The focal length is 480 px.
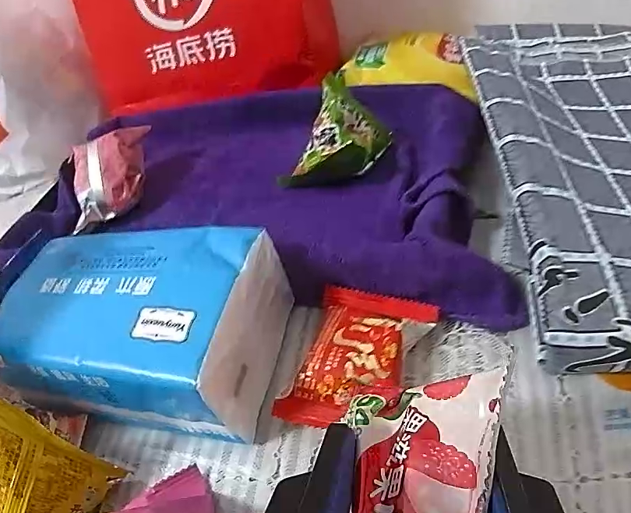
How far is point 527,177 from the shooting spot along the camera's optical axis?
0.224m

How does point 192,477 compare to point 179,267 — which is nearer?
point 192,477

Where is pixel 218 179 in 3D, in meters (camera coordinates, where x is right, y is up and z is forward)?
(-0.078, 0.061, 0.374)

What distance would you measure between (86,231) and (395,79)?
27.8cm

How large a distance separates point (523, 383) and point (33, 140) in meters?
0.510

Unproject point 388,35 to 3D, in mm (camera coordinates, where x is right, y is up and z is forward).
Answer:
(63, 223, 443)

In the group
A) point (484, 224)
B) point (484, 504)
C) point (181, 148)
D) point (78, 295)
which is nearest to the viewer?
point (484, 504)

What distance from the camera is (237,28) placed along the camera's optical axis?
14.74 inches

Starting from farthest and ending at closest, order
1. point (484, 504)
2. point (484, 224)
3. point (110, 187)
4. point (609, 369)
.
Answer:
point (110, 187) → point (484, 224) → point (609, 369) → point (484, 504)

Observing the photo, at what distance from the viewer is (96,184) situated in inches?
13.60

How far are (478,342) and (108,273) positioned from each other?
0.178 metres

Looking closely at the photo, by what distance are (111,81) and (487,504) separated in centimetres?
49.0

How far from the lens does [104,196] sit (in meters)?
0.346

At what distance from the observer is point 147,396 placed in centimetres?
17.9

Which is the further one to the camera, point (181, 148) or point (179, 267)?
point (181, 148)

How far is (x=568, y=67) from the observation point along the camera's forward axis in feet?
1.097

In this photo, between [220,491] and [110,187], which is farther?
[110,187]

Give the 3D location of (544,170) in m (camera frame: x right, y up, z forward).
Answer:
(0.116, 0.048, 0.227)

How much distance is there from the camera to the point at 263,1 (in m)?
0.353

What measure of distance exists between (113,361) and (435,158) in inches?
7.92

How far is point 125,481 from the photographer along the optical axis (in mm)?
198

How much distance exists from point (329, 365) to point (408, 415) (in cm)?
9.6

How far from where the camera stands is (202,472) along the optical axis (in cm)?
19.5
